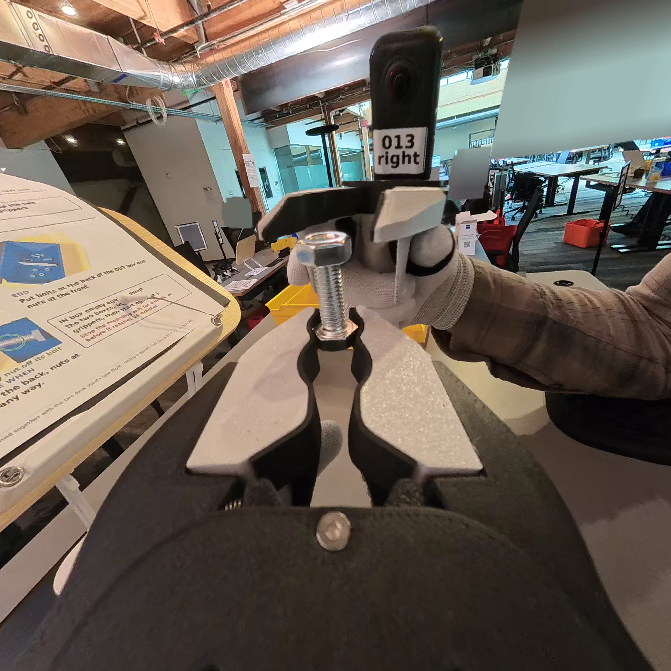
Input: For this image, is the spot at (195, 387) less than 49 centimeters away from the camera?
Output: yes
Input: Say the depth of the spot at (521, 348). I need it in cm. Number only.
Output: 27.7
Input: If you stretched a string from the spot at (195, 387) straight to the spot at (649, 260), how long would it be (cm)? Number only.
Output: 456.5
